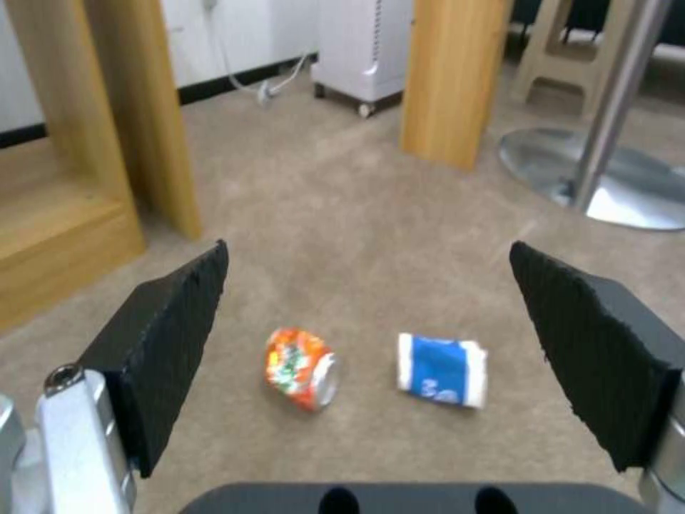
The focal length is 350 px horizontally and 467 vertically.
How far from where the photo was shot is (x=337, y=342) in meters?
0.574

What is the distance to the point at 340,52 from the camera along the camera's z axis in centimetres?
127.1

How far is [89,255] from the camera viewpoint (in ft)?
2.041

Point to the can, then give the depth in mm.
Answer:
(300,368), 484 mm

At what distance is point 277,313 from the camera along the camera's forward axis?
24.23 inches

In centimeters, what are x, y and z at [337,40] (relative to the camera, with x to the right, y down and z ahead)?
(-2.0, -59.3, 126.3)

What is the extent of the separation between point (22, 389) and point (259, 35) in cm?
133.5

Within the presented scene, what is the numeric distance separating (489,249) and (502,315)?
165 mm

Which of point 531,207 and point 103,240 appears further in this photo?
point 531,207

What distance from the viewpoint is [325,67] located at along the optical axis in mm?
1342

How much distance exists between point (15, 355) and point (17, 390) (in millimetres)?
60

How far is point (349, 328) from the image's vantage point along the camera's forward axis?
59.5cm

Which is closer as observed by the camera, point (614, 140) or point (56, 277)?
point (56, 277)

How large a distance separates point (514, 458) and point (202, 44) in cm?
142.3

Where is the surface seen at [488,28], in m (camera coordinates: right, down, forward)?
(0.365, -0.429, 0.861)

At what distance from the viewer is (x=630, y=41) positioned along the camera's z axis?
2.851 feet

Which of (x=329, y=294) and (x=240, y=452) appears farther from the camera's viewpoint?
(x=329, y=294)

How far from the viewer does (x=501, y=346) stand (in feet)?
1.891
